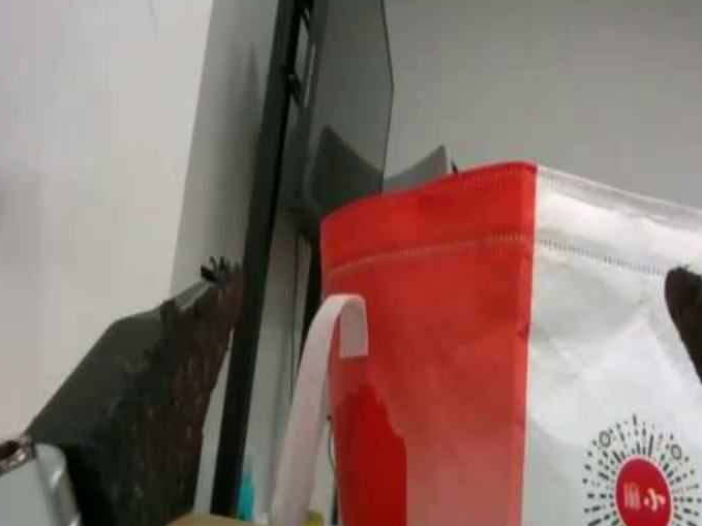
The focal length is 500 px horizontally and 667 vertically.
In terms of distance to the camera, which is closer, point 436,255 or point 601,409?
point 601,409

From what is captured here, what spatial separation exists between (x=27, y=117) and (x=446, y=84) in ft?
6.947

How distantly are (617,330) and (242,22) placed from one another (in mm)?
1035

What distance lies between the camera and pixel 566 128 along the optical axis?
115.75 inches

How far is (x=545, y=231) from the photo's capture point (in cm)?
20.2

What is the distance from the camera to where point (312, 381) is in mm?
250

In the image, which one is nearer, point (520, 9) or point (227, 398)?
point (227, 398)

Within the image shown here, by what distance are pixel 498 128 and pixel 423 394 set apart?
9.490 feet

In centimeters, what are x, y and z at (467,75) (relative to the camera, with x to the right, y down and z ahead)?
(65.2, -77.8, 274.9)

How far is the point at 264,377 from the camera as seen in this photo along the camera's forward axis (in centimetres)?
122.1

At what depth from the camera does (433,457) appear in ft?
0.679

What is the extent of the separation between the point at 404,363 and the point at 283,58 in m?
0.917

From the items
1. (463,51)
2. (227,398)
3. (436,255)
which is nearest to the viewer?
(436,255)

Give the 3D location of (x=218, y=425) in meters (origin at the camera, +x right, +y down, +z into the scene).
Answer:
(-0.277, 0.259, 1.100)

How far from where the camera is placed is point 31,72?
3.286 ft

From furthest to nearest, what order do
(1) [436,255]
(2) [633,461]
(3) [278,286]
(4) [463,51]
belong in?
1. (4) [463,51]
2. (3) [278,286]
3. (1) [436,255]
4. (2) [633,461]

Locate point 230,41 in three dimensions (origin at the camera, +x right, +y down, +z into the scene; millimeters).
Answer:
(-236, -330, 1044)

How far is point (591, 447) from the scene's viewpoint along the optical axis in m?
0.182

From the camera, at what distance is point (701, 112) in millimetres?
2798

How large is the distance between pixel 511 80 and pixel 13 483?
3.179 m

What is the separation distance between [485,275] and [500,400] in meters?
0.040

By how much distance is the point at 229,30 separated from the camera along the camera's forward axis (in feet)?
3.391

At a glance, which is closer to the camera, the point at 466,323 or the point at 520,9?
the point at 466,323
